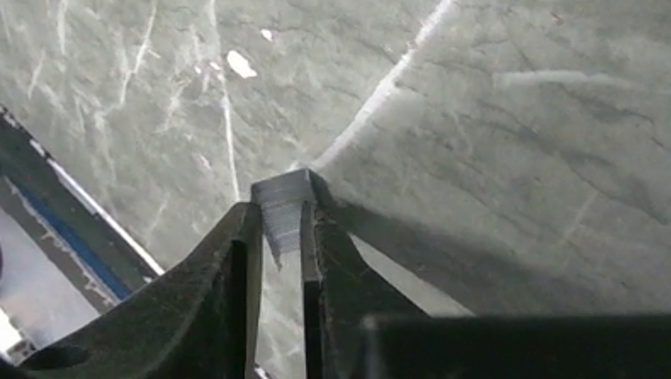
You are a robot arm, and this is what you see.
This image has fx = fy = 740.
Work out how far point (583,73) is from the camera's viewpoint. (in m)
0.09
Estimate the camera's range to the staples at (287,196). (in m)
0.16
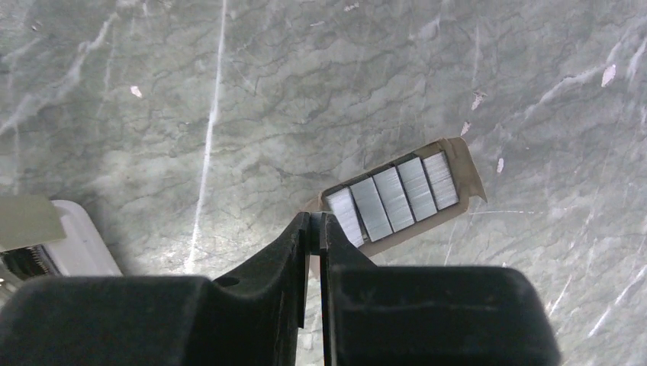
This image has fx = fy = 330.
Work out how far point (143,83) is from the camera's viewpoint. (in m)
0.15
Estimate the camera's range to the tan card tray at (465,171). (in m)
0.18
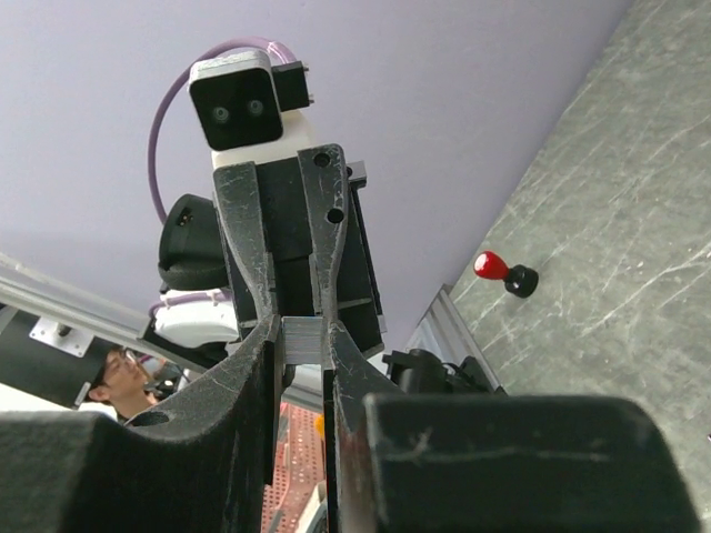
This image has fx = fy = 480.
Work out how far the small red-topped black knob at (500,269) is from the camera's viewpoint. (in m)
0.62
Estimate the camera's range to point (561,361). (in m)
0.54
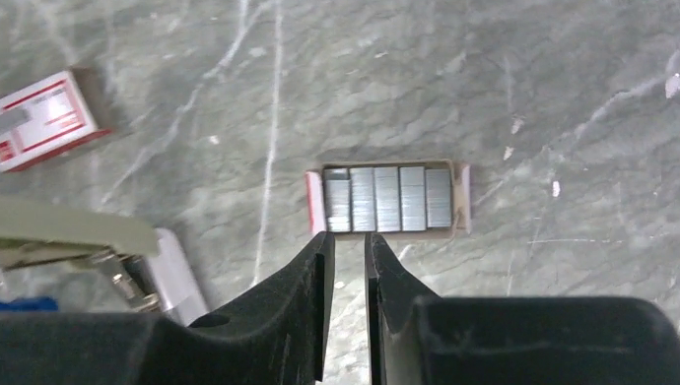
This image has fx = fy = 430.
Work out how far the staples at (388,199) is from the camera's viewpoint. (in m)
0.23
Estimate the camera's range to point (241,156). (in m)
0.24
